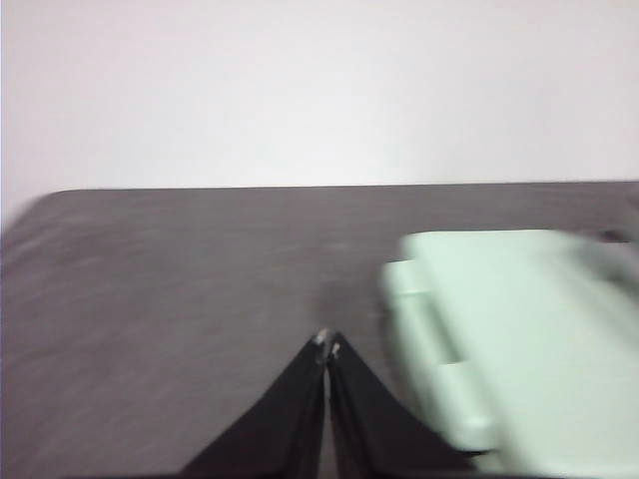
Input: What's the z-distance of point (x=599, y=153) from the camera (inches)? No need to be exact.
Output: 30 in
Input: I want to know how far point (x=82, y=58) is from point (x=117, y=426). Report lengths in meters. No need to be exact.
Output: 0.51 m
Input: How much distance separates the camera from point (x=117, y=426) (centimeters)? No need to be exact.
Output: 34 cm
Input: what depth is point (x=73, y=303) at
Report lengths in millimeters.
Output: 464 mm
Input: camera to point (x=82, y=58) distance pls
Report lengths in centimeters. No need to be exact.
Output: 62 cm
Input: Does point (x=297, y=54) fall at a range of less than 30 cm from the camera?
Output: No
